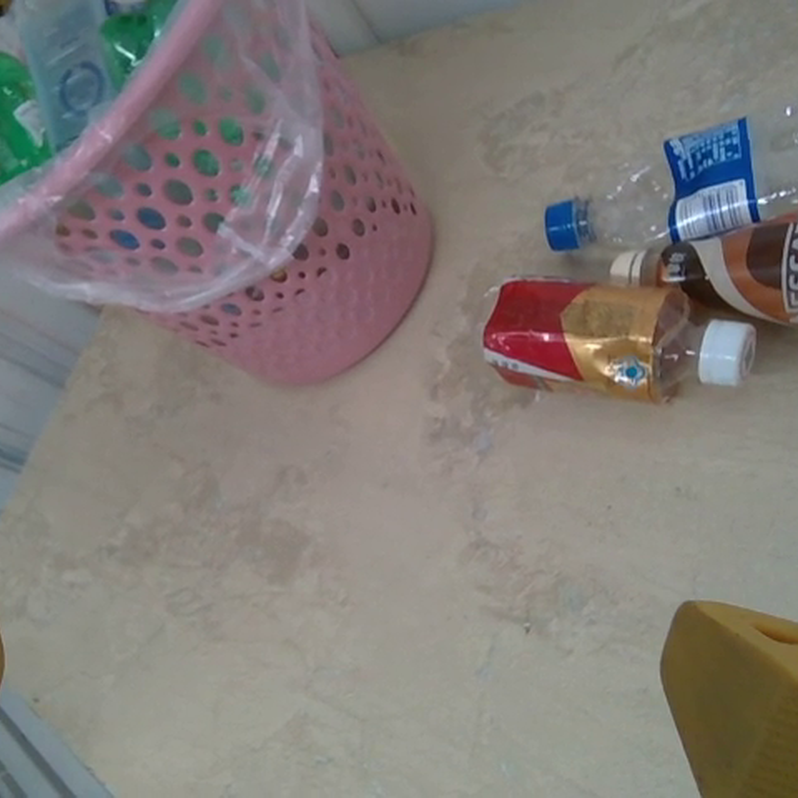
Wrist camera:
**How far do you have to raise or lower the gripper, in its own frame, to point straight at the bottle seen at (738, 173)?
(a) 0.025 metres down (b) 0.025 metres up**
(b)

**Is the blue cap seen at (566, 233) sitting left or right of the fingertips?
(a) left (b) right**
(b)

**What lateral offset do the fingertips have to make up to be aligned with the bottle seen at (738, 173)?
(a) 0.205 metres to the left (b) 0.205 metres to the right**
(b)

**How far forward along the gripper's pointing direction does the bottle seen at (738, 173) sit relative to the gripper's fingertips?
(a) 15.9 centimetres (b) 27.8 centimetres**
(b)

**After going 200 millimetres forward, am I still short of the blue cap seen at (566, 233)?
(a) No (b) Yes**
(b)

